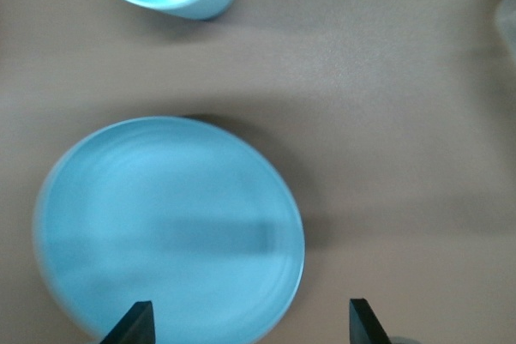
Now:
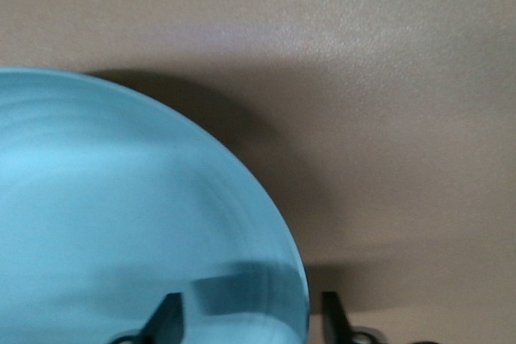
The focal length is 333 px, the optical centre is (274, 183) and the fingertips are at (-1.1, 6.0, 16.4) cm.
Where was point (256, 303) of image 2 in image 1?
[273, 243]
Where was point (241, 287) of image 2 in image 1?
[265, 232]
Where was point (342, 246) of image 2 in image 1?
[324, 206]
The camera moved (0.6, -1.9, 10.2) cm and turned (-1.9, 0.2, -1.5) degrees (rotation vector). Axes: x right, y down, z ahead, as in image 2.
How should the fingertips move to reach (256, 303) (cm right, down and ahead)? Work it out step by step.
Same point in image 1: (273, 243)
Lens distortion: small
Without the rotation = (273, 243) rotated by (1.9, -0.2, 1.5) degrees = (270, 232)
Shift in y = 232 − 303 = -71 px
Pixels from centre = 232 − 183 = 49 px
Depth = (focal length × move down − pixels from centre × move ahead) / shift = (333 × (-1.9) − 49 × 10.2) / (-71) = (-632.7 − 499.8) / (-71) = -1132.5 / (-71) = 16.0 cm
Right of the camera = (x − centre x) × depth / focal length = (256 − 274) × 16.0 / 333 = -0.9 cm
Down from the camera = (y − centre y) × depth / focal length = (303 − 183) × 16.0 / 333 = 5.8 cm
Offset = (right, down, depth) − fingertips = (-0.9, 5.8, 16.0) − (-1.1, 6.0, 16.4) = (0.2, -0.2, -0.4) cm
Between the fingers? yes
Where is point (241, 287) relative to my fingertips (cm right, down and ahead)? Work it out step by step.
Same point in image 1: (265, 232)
Lens distortion: small
Without the rotation = (265, 232) rotated by (1.9, -0.2, 1.5) degrees = (263, 221)
Shift in y = 221 − 287 = -66 px
Pixels from centre = 221 − 183 = 38 px
Depth = (focal length × move down − pixels from centre × move ahead) / shift = (333 × (-1.9) − 38 × 10.2) / (-66) = (-632.7 − 387.6) / (-66) = -1020.3 / (-66) = 15.5 cm
Right of the camera = (x − centre x) × depth / focal length = (241 − 274) × 15.5 / 333 = -1.5 cm
Down from the camera = (y − centre y) × depth / focal length = (287 − 183) × 15.5 / 333 = 4.8 cm
Offset = (right, down, depth) − fingertips = (-1.5, 4.8, 15.5) − (-1.1, 6.0, 16.4) = (-0.4, -1.2, -0.9) cm
Between the fingers? maybe
